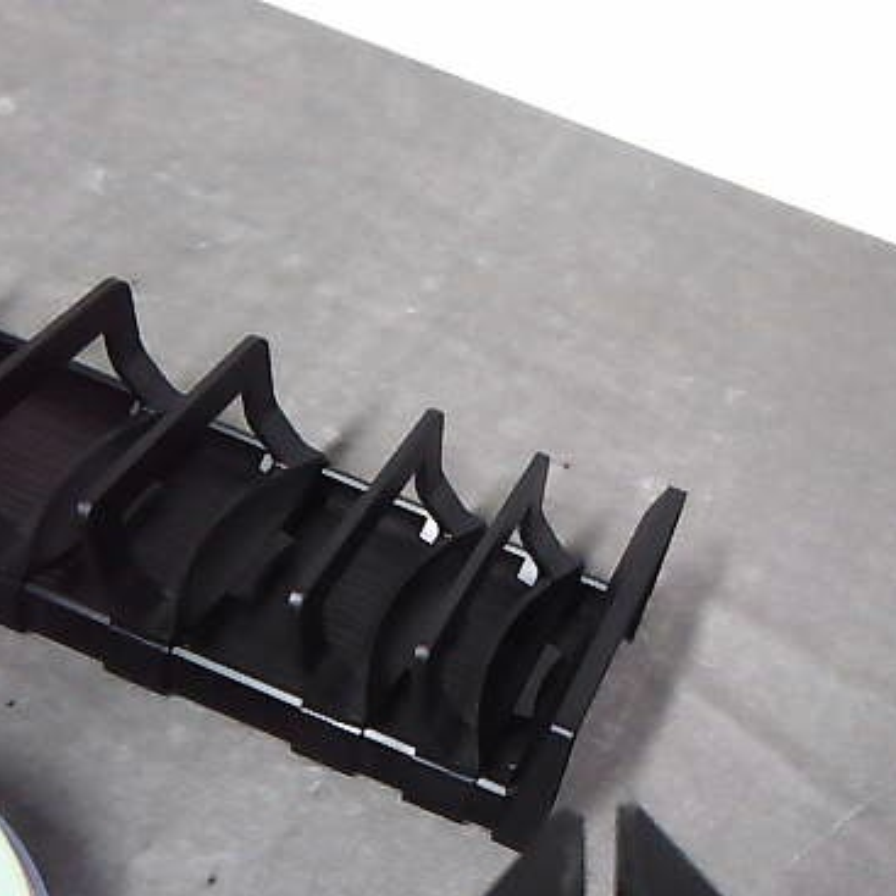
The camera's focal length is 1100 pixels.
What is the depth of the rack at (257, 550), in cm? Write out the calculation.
Physical span ≈ 12.9 cm
Edge pixels: (117, 676), (247, 338)
Span in the image = √((247 - 117)² + (676 - 338)²) = 362 px
Depth = focal length × physical span / span in the image = 1100 × 12.9 / 362 = 39.2 cm
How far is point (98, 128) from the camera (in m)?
0.598
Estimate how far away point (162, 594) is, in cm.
38.1
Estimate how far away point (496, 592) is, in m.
0.423
